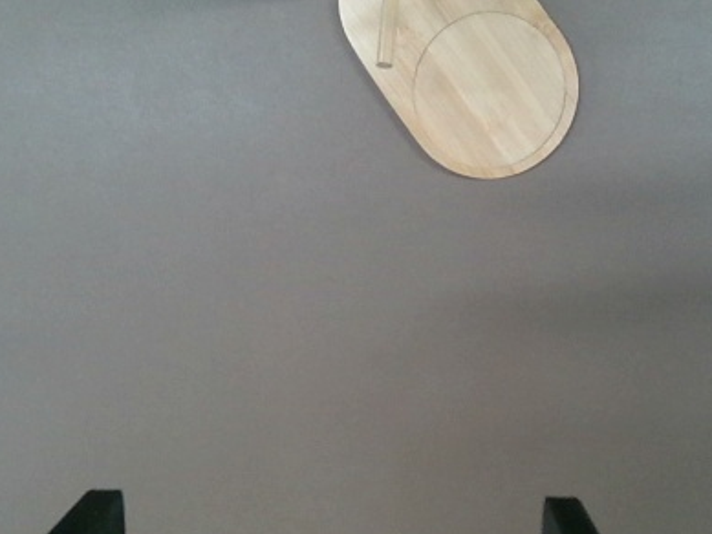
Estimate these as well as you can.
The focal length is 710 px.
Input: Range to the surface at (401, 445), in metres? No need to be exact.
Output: about 0.62 m
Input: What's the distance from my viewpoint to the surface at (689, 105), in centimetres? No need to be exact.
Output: about 56 cm
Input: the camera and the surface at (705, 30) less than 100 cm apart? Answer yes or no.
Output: yes
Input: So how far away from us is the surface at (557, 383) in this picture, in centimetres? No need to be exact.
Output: about 61 cm
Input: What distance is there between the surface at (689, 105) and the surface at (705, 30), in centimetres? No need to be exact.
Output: about 6 cm
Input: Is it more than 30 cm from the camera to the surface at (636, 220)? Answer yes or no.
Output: yes
